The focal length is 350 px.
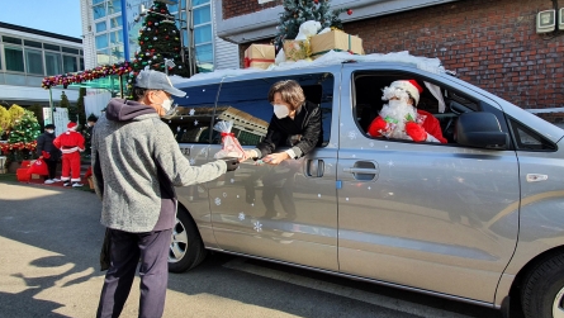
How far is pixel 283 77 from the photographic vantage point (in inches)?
119

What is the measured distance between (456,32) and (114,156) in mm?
5664

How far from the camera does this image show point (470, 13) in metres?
5.49

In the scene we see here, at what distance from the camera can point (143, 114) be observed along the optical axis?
2.17 m

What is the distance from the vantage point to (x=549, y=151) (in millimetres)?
2023

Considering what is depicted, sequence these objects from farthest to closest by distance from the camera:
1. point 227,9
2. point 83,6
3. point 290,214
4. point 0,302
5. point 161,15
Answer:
point 83,6
point 161,15
point 227,9
point 0,302
point 290,214

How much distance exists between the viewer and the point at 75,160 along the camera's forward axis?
371 inches

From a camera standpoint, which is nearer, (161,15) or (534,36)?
(534,36)

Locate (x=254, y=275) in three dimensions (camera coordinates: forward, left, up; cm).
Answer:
(355, 26, -113)

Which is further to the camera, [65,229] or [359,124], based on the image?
[65,229]

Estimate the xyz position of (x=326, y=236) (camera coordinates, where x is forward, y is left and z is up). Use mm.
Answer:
(2697, -343, -582)

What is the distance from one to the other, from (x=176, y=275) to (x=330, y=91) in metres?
2.36

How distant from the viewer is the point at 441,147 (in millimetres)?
2305

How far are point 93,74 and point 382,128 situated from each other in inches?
440

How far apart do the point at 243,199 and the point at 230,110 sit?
82cm

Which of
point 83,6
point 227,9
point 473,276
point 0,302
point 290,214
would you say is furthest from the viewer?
point 83,6

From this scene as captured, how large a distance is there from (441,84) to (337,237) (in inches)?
53.2

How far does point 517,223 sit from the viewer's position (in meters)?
2.05

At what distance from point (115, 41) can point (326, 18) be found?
13.1m

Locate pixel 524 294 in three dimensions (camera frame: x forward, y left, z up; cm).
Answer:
(214, -150, -83)

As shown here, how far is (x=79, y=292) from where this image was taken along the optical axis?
3429 mm

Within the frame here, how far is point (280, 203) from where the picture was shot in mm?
2868

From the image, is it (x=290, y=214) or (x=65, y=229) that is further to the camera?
(x=65, y=229)
